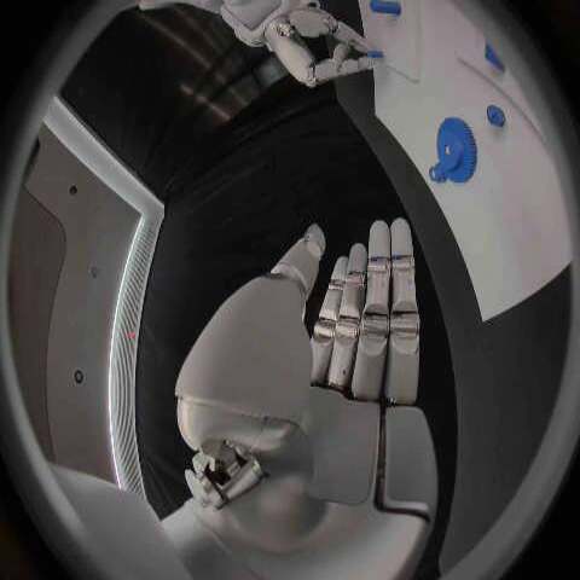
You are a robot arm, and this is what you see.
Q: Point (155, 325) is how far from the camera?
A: 98.5cm.
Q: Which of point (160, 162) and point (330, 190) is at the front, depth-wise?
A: Point (330, 190).
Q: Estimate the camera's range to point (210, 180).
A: 112.3cm.
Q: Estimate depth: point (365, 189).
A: 63.4cm.
